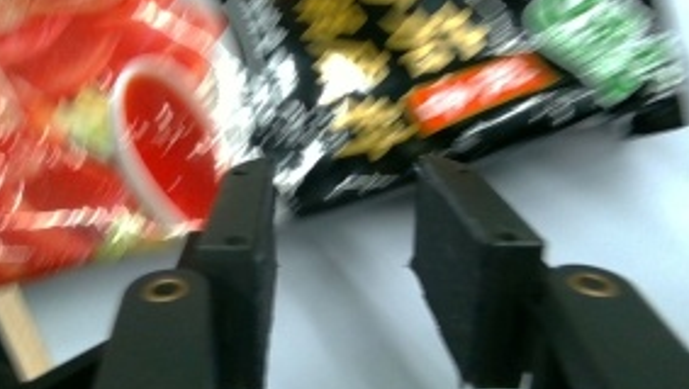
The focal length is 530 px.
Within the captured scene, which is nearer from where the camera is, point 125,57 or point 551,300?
point 551,300

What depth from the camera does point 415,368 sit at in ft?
0.449

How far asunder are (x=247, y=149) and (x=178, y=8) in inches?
1.99

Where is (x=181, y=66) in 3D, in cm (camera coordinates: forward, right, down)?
(14.9, -4.8, -3.7)

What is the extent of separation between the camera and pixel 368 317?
5.60 inches

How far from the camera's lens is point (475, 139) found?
137 mm

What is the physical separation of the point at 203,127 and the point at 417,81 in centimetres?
6.0

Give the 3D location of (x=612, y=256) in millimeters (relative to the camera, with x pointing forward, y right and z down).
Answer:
(137, 66, 15)

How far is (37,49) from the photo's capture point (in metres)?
0.153

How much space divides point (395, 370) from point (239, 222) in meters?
0.077

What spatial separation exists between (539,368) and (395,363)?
7.0 cm

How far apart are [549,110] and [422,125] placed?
3.1 centimetres

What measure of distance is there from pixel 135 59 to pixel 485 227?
119 mm

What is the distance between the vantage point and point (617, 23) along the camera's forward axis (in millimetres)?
141

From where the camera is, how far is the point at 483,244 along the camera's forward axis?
71 mm

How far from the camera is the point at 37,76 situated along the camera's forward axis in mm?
151

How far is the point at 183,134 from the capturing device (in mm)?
146

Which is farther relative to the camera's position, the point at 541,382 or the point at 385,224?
the point at 385,224

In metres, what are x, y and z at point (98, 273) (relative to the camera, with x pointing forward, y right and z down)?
(0.152, -0.073, 0.023)

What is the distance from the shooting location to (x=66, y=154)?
0.481 feet

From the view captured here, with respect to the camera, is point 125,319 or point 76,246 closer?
point 125,319
